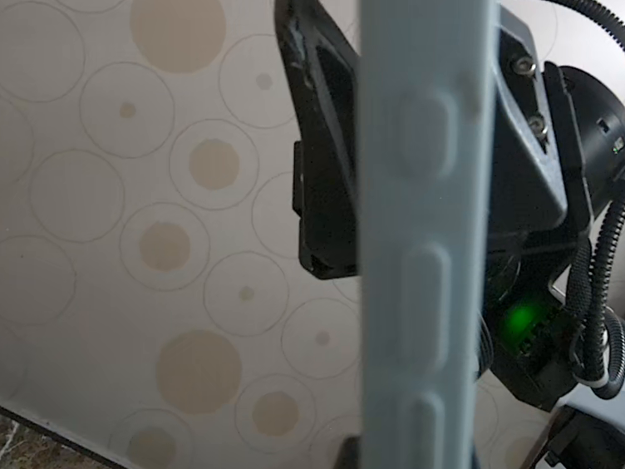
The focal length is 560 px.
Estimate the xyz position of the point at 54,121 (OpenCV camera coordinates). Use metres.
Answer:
(-0.288, -0.126, 0.681)

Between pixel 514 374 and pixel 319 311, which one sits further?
pixel 319 311

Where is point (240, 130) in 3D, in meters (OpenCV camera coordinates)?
(-0.082, -0.119, 0.680)

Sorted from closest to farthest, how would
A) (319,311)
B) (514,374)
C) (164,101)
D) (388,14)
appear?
(388,14)
(514,374)
(164,101)
(319,311)

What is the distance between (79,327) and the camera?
75.0cm

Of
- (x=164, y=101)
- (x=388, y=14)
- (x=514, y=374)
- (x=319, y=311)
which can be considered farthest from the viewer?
(x=319, y=311)

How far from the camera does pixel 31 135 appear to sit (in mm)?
686

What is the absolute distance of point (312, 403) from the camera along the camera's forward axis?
0.779 m

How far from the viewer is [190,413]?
78.2 cm

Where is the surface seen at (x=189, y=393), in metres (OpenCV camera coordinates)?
(-0.146, 0.180, 0.775)

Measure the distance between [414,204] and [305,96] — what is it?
0.349 feet

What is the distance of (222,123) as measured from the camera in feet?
2.224

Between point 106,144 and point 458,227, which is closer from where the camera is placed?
point 458,227

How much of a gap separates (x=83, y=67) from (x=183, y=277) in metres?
0.257

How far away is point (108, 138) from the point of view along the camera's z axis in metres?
0.685

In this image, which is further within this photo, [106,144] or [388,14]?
[106,144]

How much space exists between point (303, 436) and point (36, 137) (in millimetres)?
477

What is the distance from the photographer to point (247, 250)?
2.369 feet

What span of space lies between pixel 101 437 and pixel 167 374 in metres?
0.109

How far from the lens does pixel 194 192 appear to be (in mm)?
702

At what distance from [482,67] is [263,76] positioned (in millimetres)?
642

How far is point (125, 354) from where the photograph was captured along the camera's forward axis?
0.760m

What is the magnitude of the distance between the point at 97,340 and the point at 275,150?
1.004ft
